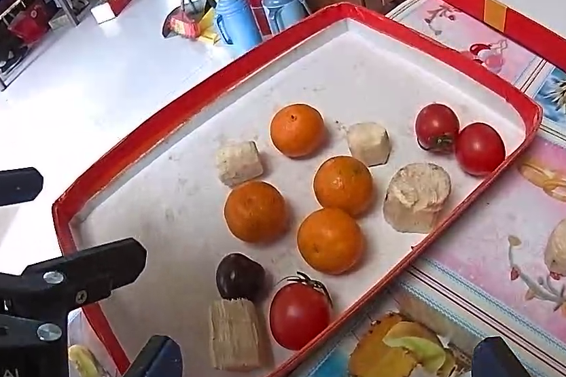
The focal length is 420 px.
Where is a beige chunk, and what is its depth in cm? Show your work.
Location: (416, 193)
Opposite edges: (404, 232), (427, 163)
Size in the image = √((427 - 404)² + (232 - 163)²) = 73 px
Actual size ≈ 4.2 cm
Distance = focal length · actual size / size in the image = 420 · 4.2 / 73 = 24.2 cm
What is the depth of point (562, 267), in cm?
20.4
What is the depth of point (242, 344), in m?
0.199
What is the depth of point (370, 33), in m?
0.332
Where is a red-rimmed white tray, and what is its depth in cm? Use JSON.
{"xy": [345, 61], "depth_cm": 33.0}
